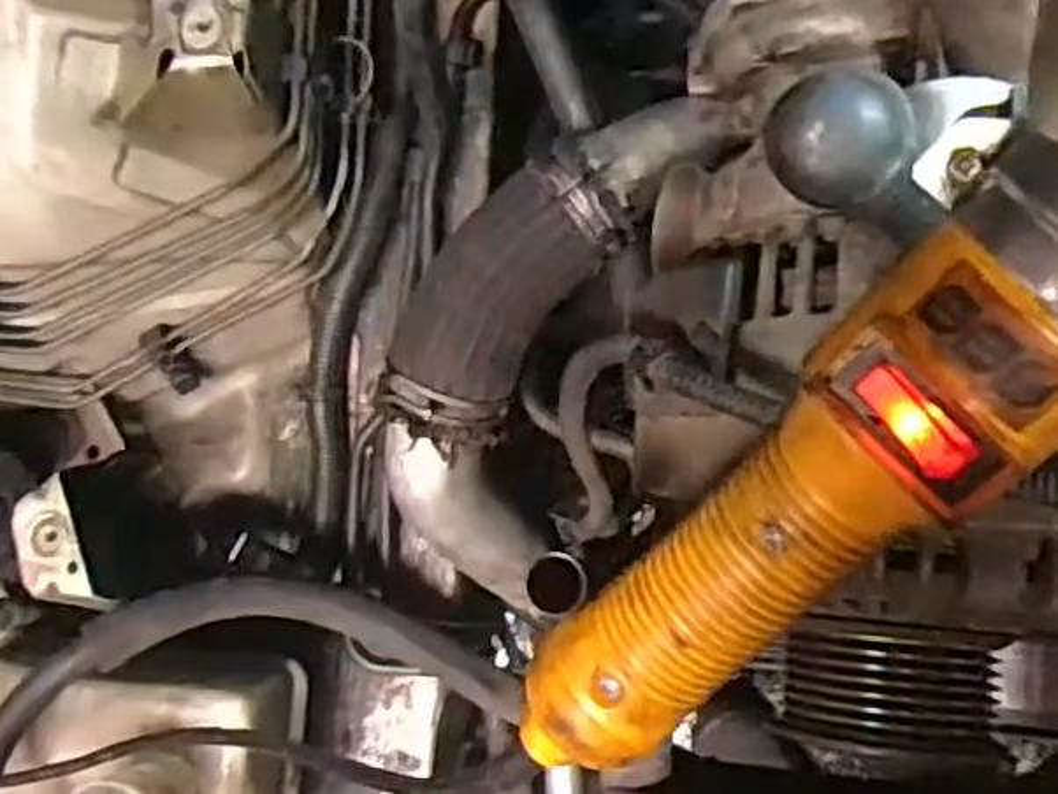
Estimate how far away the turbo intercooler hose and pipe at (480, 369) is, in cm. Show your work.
Edges: (690, 96), (466, 577)
Actual size ≈ 27.2 cm
Size in the image = √((690 - 466)² + (577 - 96)²) = 531 px
Focal length ≈ 1070 px
Distance = focal length × actual size / size in the image = 1070 × 27.2 / 531 = 54.8 cm
